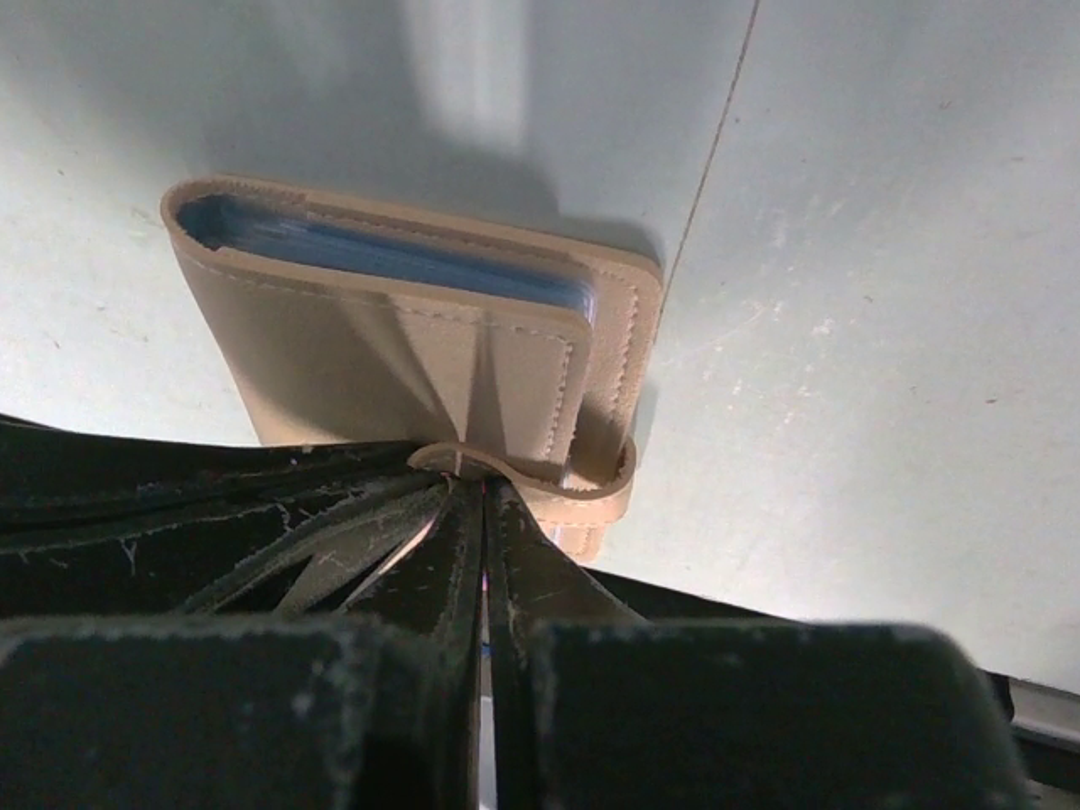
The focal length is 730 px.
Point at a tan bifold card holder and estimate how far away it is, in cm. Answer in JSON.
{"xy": [449, 333], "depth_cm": 11.1}
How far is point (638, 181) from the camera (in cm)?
9.1
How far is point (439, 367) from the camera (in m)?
0.118
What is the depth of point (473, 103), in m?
0.088
